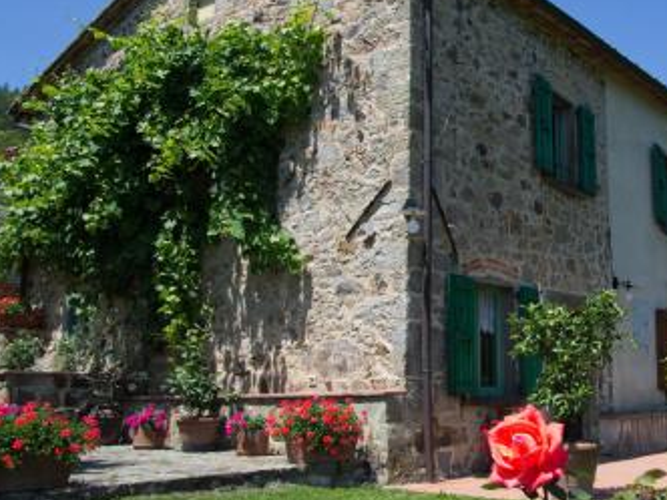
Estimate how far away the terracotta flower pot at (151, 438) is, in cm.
962.5
